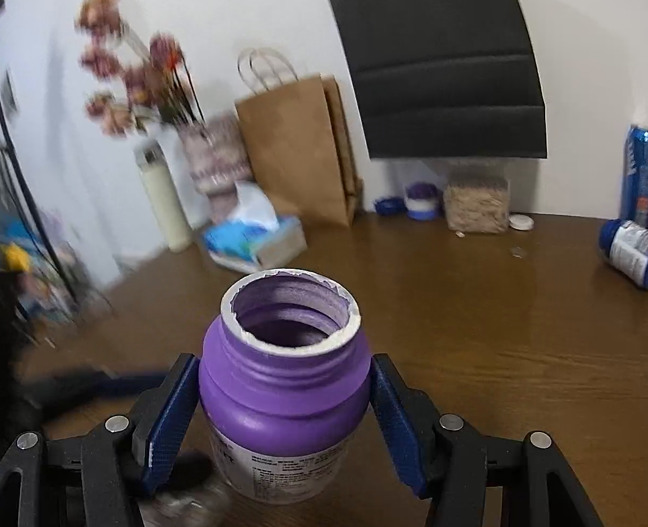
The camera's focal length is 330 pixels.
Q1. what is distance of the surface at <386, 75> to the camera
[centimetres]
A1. 37.3cm

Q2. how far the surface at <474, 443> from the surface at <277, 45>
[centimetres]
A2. 65.3cm

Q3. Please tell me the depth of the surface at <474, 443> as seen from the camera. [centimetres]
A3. 7.0cm

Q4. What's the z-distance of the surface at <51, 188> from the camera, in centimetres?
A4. 130.5cm

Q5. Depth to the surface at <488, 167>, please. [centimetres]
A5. 47.6cm

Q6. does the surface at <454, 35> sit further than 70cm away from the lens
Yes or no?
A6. no

